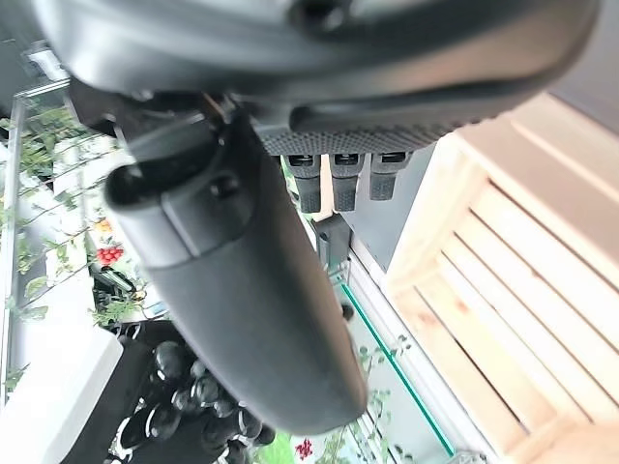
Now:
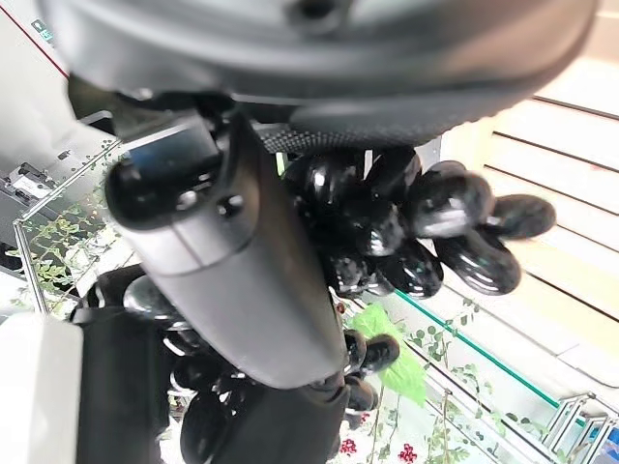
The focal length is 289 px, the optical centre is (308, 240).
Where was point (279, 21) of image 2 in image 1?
moved
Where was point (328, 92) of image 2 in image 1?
on the gripper
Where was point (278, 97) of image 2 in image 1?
on the gripper
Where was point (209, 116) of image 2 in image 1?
on the gripper
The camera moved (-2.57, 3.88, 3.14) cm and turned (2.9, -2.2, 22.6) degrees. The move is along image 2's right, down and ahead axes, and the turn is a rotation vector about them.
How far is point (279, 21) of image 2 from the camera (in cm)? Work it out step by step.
Match in image 1: it moved, so can't triangulate
Estimated depth ≈ 4.2 cm
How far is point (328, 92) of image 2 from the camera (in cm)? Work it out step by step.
Match in image 1: it moves with the camera, so can't triangulate
Estimated depth ≈ 5.2 cm
